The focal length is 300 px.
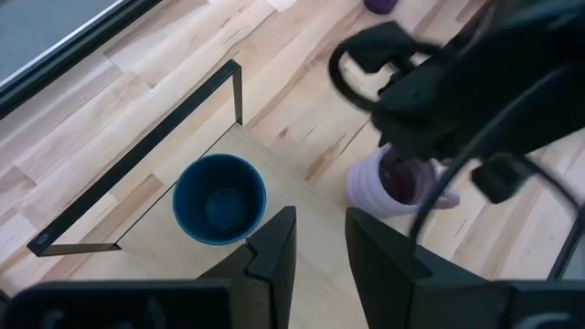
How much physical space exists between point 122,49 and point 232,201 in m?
0.280

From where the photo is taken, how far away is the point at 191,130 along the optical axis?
1.360 feet

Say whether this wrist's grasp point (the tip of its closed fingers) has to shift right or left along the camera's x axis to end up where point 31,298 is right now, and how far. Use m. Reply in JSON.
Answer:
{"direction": "left", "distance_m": 0.042}

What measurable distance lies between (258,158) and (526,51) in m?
0.294

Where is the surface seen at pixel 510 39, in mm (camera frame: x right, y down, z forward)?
(90, -54, 122)

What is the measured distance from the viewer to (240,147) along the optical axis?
1.234 ft

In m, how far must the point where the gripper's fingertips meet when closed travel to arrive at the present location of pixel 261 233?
0.034

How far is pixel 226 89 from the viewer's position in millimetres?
437

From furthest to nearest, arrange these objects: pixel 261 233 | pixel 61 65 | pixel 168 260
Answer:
1. pixel 61 65
2. pixel 168 260
3. pixel 261 233

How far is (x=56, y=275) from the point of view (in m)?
0.346

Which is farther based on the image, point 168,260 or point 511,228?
point 511,228

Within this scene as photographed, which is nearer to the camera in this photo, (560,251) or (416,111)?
(416,111)

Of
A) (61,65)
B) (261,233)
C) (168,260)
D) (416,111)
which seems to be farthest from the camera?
(61,65)

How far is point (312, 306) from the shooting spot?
1.139 feet

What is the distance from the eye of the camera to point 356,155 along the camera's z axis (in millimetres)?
448

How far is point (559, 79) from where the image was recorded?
0.122 m

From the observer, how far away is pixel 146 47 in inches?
16.92

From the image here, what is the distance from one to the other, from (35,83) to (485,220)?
0.672m

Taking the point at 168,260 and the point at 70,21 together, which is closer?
the point at 168,260

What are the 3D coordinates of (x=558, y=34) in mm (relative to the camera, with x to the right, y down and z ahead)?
(102, -52, 113)

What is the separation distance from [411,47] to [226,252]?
0.930 ft

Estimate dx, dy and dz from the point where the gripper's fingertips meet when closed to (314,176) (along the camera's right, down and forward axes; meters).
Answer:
(0.019, -0.006, 0.320)

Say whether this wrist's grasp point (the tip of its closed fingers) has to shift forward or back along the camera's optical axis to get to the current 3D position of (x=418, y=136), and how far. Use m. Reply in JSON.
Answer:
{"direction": "forward", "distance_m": 0.093}

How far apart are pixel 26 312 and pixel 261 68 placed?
0.453 meters

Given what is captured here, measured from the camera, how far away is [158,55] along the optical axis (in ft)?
1.412

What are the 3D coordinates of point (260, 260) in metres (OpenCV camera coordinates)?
(-0.008, 0.021, 0.066)

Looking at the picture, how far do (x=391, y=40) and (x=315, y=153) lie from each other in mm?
216
